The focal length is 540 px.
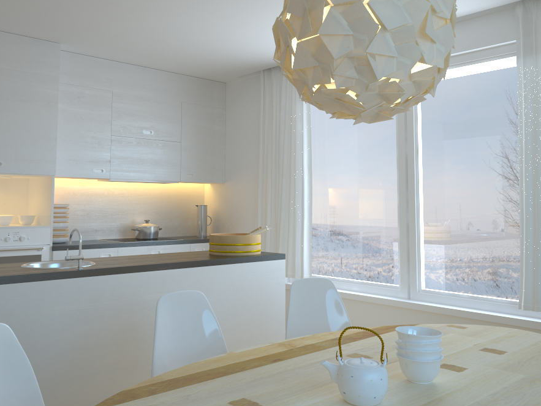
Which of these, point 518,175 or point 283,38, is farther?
point 518,175

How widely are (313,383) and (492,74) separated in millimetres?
3066

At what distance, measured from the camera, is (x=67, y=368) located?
9.43 ft

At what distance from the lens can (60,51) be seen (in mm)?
4819

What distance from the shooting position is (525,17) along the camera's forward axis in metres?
3.66

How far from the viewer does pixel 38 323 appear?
277 centimetres

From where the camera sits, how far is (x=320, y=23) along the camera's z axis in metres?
1.65

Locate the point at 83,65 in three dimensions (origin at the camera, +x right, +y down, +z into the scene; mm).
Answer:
(-1748, -1282, 4970)

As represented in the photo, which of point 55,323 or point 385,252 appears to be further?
point 385,252

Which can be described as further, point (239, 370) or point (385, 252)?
point (385, 252)

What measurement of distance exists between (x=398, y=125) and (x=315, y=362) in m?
2.93

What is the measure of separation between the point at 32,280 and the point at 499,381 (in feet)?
7.06

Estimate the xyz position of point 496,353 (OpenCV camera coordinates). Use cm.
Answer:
(88, 58, 216)

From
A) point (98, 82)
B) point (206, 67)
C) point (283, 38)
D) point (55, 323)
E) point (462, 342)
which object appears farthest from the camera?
point (206, 67)

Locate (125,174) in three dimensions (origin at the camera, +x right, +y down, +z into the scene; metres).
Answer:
(-1.41, -0.28, 5.28)

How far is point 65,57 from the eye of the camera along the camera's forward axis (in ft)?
15.9

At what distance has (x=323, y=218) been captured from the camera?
5181 millimetres

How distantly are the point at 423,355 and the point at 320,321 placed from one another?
4.14ft

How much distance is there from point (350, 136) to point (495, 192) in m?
1.43

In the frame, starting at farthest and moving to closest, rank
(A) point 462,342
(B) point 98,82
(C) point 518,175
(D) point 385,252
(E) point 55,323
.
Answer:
(B) point 98,82 > (D) point 385,252 > (C) point 518,175 > (E) point 55,323 > (A) point 462,342

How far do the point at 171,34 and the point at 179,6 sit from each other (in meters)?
0.66

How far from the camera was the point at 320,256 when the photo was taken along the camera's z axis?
17.1 ft

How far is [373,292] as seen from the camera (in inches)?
186
